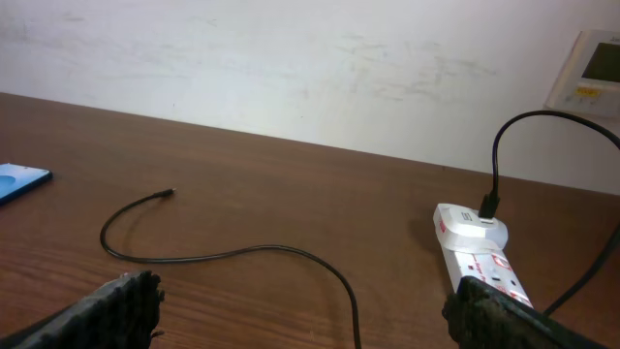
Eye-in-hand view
Give me the depth of the surface at <46, 193>. Use inches. Answer in JSON.

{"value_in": 15.6}

Report the depth value at the surface at <233, 163>. Use inches. Answer in JSON.

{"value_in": 20.5}

which is deeper the surface at <189, 246> or the surface at <528, 38>
Answer in JSON.

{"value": "surface at <528, 38>"}

How far does the surface at <306, 65> lie from the point of view of this shot? Use inches. Answer in JSON.

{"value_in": 22.2}

Can you measure the surface at <233, 163> to the surface at <189, 246>? Use inches. Answer in JSON.

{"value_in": 8.0}

camera to the surface at <527, 108> distance pls
Use inches. Answer in JSON.

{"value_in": 21.3}

Determine the distance from the surface at <527, 108> to the surface at <528, 38>. Use inches. Answer in JSON.

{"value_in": 4.6}

